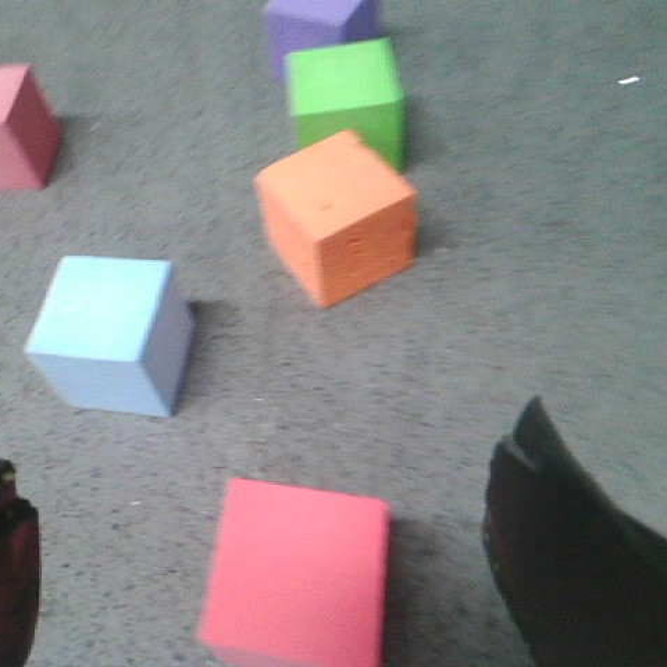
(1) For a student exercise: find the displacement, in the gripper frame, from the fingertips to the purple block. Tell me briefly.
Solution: Should be 1.3 inches right, 3.6 inches up and 15.6 inches forward.
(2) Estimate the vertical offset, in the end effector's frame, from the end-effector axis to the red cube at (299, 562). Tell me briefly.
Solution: A correction of 4.1 inches down.
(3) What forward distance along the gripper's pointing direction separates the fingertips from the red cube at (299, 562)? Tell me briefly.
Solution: 4.3 inches or so.
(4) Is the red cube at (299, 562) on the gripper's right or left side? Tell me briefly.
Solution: Hmm, right.
